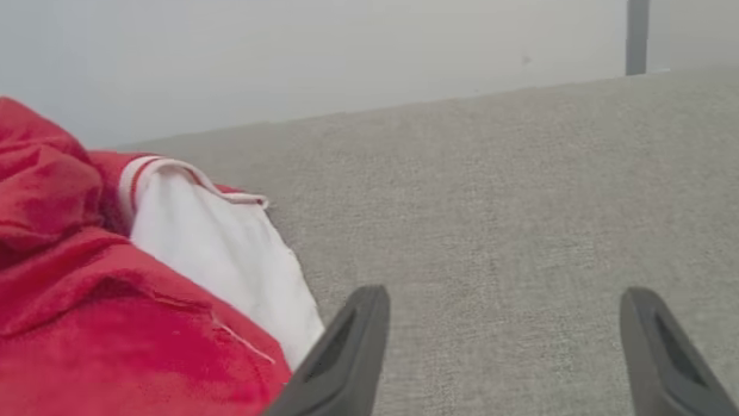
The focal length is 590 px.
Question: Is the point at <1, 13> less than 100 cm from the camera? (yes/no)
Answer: yes

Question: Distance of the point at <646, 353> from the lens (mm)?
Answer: The depth is 84 mm.

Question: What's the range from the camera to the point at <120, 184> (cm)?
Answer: Roughly 23.5 cm.

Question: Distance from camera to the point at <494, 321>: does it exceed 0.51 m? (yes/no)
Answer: no

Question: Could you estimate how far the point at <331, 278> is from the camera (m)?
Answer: Looks like 0.252 m.

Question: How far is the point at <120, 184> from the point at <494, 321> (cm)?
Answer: ~14.5 cm

